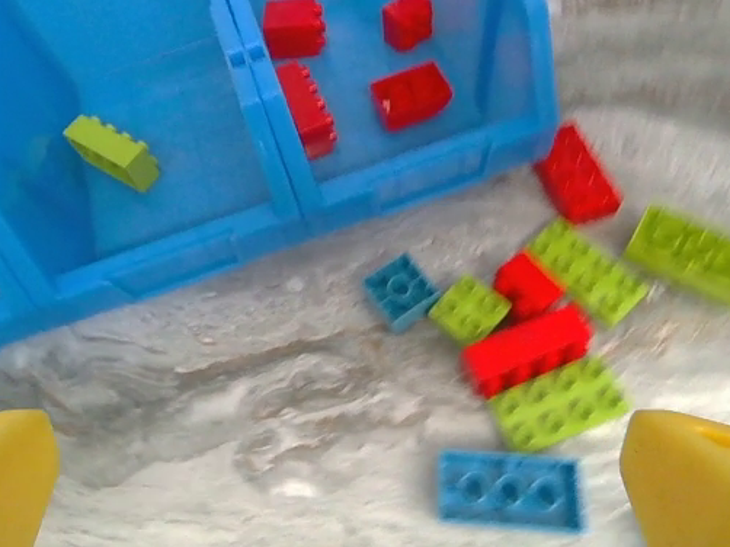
> length the single lime brick please
about 7 centimetres
> Tell me the distance from the camera to the single lime brick.
about 38 centimetres
